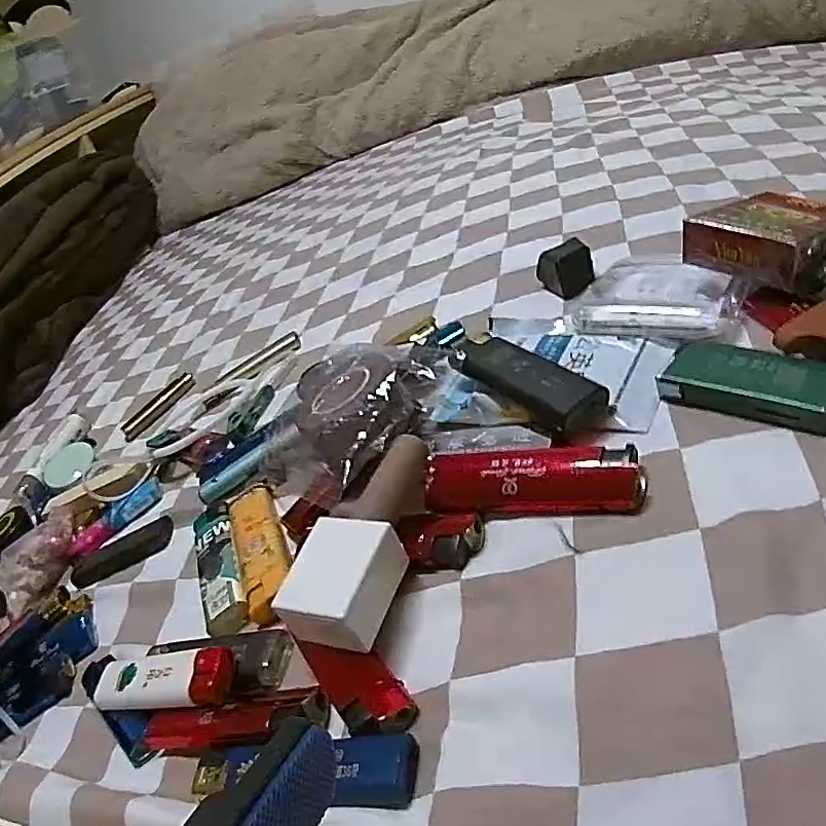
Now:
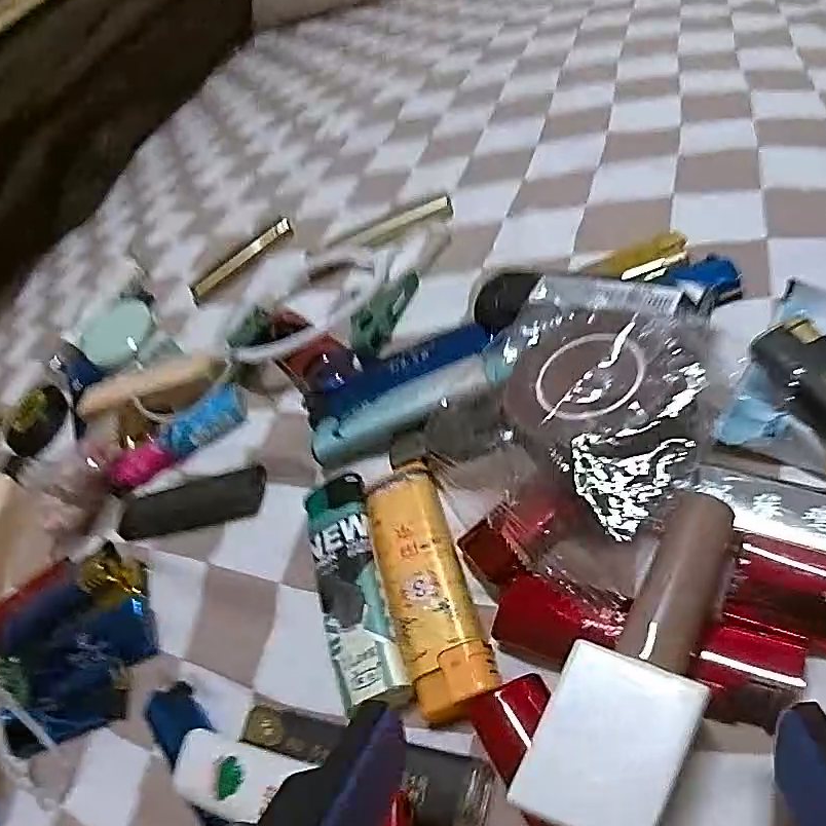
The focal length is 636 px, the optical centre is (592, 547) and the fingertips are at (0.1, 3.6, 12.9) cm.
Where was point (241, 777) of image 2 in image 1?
[135, 671]
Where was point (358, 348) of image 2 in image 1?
[230, 434]
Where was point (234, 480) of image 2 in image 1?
[151, 527]
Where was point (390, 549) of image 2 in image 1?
[239, 530]
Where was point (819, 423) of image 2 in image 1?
[486, 386]
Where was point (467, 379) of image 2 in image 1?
[291, 430]
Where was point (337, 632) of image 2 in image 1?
[205, 585]
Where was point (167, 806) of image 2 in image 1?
[91, 732]
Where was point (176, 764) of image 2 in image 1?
[96, 689]
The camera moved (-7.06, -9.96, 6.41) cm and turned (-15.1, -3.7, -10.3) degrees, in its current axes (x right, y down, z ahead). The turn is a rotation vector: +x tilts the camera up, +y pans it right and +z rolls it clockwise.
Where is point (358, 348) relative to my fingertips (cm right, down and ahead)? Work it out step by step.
Same point in image 1: (230, 434)
Lens distortion: too large to triangulate
Estimated depth ≈ 22.9 cm
Right of the camera ≈ -9.2 cm
Down from the camera ≈ -7.8 cm
From the fingertips = (right, down, depth) - fingertips = (-9.2, -7.8, 22.9) - (0.1, 3.6, 12.9) = (-9.3, -11.4, 10.0) cm
Between the fingers? no
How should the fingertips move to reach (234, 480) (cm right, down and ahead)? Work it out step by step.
Same point in image 1: (151, 527)
Lens distortion: too large to triangulate
Estimated depth ≈ 21.4 cm
Right of the camera ≈ -13.7 cm
Down from the camera ≈ -2.6 cm
From the fingertips = (right, down, depth) - fingertips = (-13.7, -2.6, 21.4) - (0.1, 3.6, 12.9) = (-13.8, -6.2, 8.5) cm
Between the fingers? no
